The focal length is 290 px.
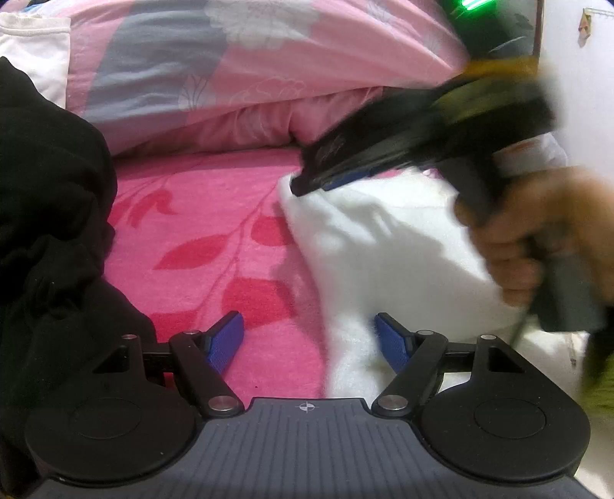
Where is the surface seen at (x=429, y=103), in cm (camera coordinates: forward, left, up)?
(8.8, -4.4, 5.5)

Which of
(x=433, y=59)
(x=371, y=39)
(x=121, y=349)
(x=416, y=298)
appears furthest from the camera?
(x=433, y=59)

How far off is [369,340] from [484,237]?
0.08m

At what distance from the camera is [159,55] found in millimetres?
222

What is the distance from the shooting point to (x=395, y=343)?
0.379 ft

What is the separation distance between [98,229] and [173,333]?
0.09 m

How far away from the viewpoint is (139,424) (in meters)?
0.05

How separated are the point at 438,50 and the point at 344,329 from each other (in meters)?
0.43

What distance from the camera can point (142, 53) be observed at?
21.4 cm

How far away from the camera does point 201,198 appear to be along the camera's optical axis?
0.907ft

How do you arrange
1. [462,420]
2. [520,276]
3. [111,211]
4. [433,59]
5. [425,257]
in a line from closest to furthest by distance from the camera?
[462,420]
[520,276]
[425,257]
[111,211]
[433,59]

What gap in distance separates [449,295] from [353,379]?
8.4cm

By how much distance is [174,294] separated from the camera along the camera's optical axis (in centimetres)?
17.0

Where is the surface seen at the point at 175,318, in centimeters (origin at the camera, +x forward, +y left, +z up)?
(15.4, 7.7, -3.8)

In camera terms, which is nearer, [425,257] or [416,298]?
[416,298]

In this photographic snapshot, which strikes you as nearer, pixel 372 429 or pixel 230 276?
pixel 372 429

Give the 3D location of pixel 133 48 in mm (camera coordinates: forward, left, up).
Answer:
(206, 186, 219)

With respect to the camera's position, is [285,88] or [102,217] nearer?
[102,217]

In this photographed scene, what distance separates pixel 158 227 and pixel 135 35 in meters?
0.22

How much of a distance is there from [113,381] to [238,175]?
0.30 m

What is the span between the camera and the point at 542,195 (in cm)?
9.0

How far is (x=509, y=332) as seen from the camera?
5.54 inches

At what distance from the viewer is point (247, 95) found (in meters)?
0.30
